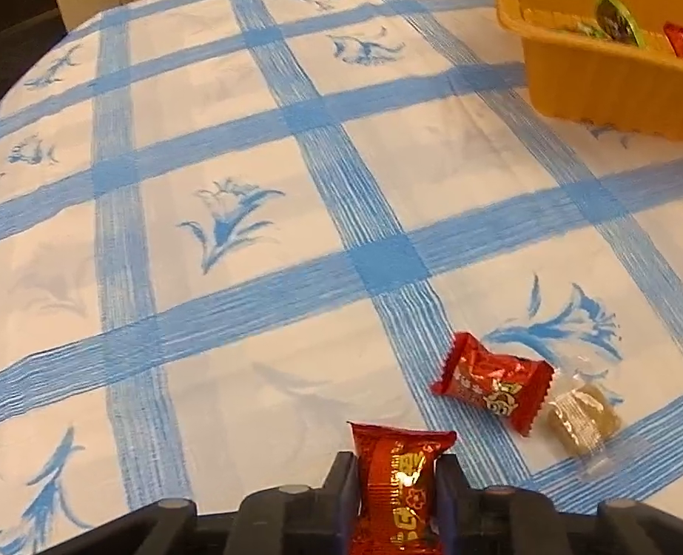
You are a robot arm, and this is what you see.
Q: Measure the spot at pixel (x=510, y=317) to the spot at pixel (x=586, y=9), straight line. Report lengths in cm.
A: 31.4cm
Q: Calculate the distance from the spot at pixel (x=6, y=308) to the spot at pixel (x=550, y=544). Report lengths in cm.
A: 26.0cm
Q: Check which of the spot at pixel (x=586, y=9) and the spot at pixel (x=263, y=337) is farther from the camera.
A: the spot at pixel (x=586, y=9)
